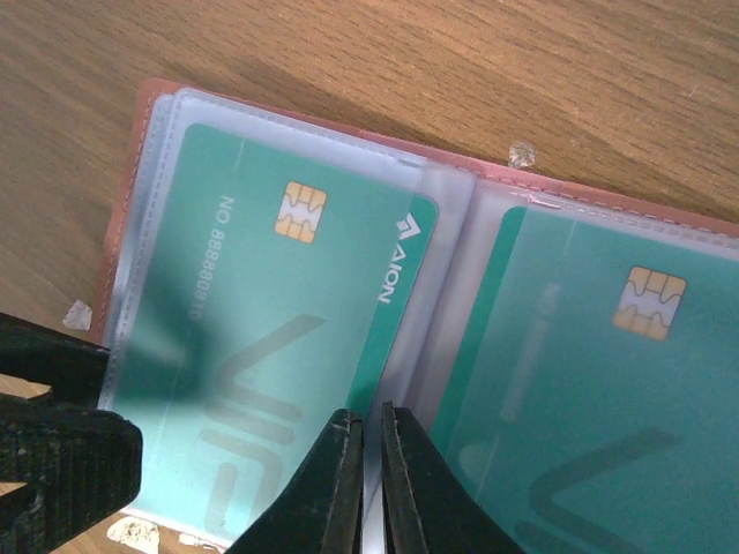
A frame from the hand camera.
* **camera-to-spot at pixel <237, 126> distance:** 0.092 metres
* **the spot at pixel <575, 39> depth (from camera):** 0.089 metres
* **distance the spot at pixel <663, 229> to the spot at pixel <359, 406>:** 0.065 metres
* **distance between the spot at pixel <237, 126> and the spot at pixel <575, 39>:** 0.070 metres
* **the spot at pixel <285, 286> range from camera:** 0.092 metres
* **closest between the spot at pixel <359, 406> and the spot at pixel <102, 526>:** the spot at pixel <359, 406>
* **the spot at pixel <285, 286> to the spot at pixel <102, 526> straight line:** 0.094 metres
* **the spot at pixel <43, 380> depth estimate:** 0.096 metres
